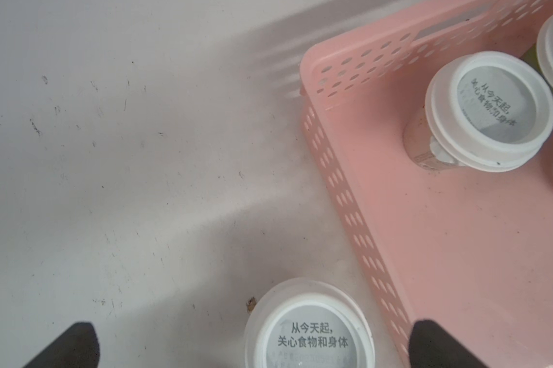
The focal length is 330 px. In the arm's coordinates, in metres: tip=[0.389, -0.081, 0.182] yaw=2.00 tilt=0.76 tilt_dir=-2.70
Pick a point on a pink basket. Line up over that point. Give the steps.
Pink basket: at (544, 278)
Where the gripper would land: (234, 274)
Error right in the picture ≈ 0.237 m
Error up in the picture ≈ -0.004 m
Picture right, in the arm's axes = (cos(yaw), sin(yaw)) = (cos(2.00), sin(2.00)) = (-0.416, 0.909)
Picture up, in the arm's axes = (-sin(yaw), cos(yaw)) = (-0.909, -0.416)
Move = error right × picture right + error up × picture up = 0.237 × (-0.416, 0.909) + (-0.004) × (-0.909, -0.416) = (-0.095, 0.217) m
Goal = tip + move = (0.389, -0.081) + (-0.095, 0.217) = (0.294, 0.136) m
Length of the move = √((-0.095)² + 0.217²) = 0.237 m
Lined up to begin with (within 0.02 m)? 0.237 ≥ 0.02, so no
